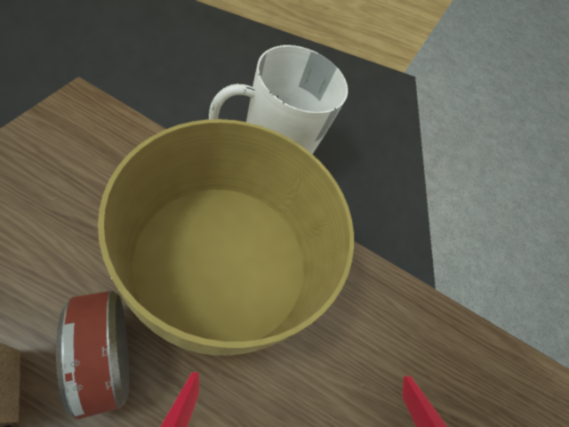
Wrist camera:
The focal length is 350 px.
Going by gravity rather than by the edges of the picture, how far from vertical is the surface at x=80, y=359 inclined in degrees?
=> 74
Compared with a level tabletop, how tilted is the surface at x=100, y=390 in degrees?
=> 46
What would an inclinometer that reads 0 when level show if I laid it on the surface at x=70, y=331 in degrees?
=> 12
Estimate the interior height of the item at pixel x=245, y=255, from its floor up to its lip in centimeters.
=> 9.9
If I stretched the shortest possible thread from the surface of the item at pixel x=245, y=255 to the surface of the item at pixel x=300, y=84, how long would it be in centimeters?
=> 2.1
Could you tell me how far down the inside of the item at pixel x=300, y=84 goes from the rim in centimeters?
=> 12.1
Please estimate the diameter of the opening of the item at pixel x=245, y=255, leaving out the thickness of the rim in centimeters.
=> 19.1
